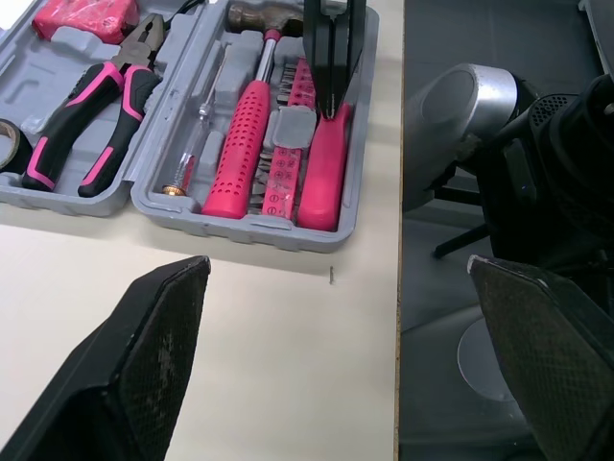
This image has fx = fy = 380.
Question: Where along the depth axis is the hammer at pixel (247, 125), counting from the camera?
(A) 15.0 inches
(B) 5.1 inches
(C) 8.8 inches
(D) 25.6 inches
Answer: (C) 8.8 inches

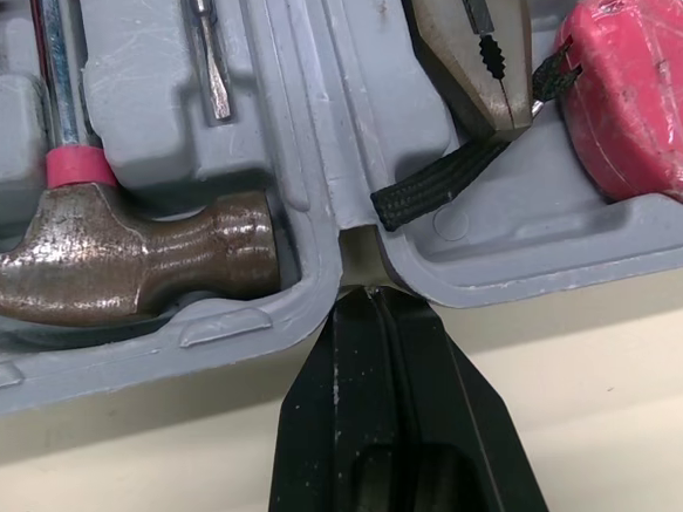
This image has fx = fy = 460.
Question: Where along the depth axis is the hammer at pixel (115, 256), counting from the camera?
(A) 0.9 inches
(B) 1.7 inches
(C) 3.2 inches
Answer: (C) 3.2 inches

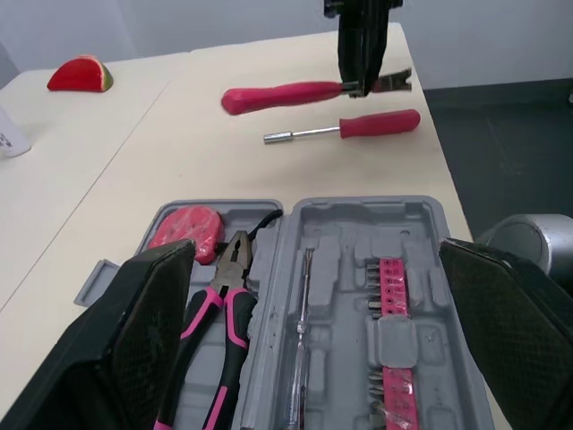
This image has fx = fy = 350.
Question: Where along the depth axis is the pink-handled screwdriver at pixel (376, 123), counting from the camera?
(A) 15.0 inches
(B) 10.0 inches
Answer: (A) 15.0 inches

